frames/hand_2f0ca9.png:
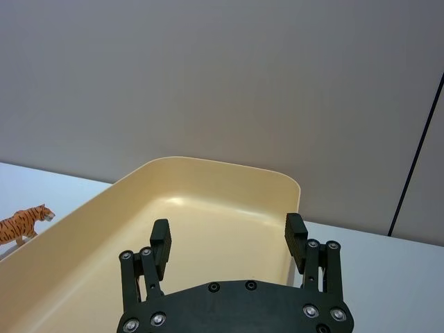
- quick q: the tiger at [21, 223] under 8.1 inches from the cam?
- no
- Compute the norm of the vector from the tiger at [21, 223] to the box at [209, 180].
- Close to 10.7 inches.
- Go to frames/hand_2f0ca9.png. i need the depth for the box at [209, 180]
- Roughly 18.0 inches from the viewpoint.
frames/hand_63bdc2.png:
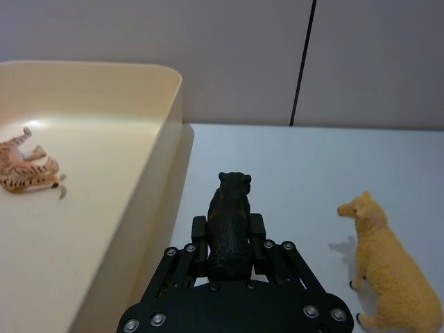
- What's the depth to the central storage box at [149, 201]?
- It's about 8.4 inches away.
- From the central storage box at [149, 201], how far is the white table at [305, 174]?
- About 7.4 inches.
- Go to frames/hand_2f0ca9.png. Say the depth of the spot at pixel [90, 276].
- Looks like 13.4 inches.
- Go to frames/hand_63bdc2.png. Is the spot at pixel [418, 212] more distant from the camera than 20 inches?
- no
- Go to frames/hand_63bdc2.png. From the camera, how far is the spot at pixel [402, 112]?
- Roughly 15.4 inches.
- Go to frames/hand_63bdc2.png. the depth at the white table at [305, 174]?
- 12.6 inches, roughly.
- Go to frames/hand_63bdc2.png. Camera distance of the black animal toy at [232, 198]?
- 6.6 inches, roughly.
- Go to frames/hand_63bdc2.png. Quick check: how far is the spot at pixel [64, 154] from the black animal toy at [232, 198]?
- Close to 10.1 inches.
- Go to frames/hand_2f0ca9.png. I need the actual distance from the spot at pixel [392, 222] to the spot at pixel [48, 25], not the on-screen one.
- Just about 24.6 inches.
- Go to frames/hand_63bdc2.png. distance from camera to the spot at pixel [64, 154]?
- Somewhere near 12.9 inches.
